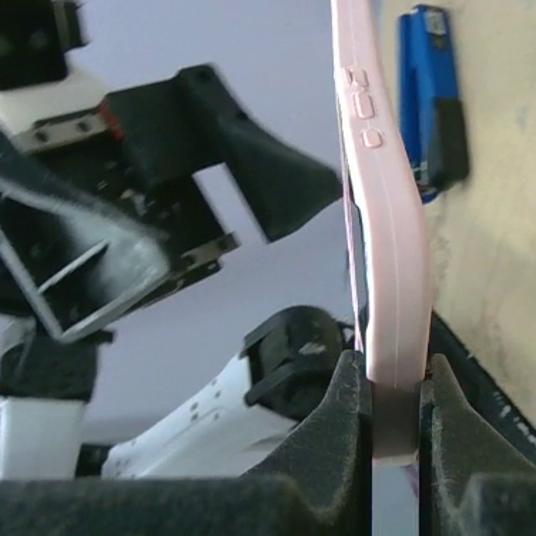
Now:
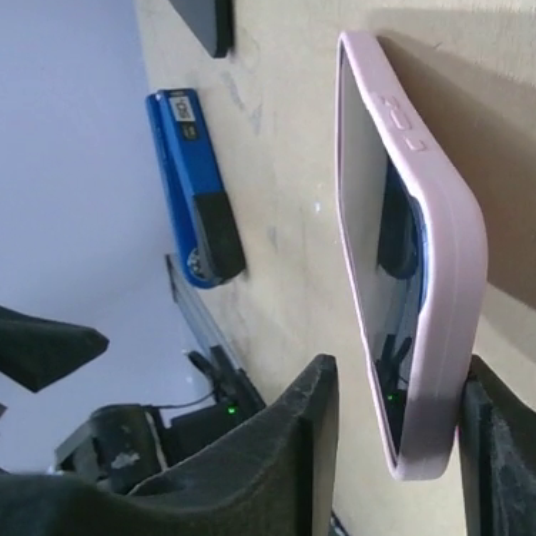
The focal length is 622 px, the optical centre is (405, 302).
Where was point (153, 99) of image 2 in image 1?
[405, 16]
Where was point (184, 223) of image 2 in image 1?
[411, 133]
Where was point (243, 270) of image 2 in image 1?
[463, 177]
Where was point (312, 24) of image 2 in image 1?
out of view
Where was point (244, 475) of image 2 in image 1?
on the gripper
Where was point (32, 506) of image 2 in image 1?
on the gripper
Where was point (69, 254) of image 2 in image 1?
hidden
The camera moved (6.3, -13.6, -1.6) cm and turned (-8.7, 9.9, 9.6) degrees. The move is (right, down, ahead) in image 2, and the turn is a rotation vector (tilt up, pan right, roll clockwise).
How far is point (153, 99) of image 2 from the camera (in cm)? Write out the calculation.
In image 1: (405, 16)
Lens distortion: small
Corrected for the turn = (405, 16) rotated by (8.7, -9.9, -9.6) degrees = (230, -102)
Parallax in y = -102 - 99 = -201 px
Pixels from centre = -102 - 302 = -404 px
Depth = (focal length * move down - pixels from centre * move ahead) / parallax = (622 * (-13.6) - (-404) * (-1.6)) / (-201) = (-8459.2 - 646.4) / (-201) = -9105.6 / (-201) = 45.3 cm
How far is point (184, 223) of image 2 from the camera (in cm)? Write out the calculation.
In image 1: (411, 133)
Lens distortion: small
Corrected for the turn = (411, 133) rotated by (8.7, -9.9, -9.6) degrees = (261, 33)
Parallax in y = 33 - 223 = -190 px
Pixels from centre = 33 - 302 = -269 px
Depth = (focal length * move down - pixels from centre * move ahead) / parallax = (622 * (-13.6) - (-269) * (-1.6)) / (-190) = (-8459.2 - 430.4) / (-190) = -8889.6 / (-190) = 46.8 cm
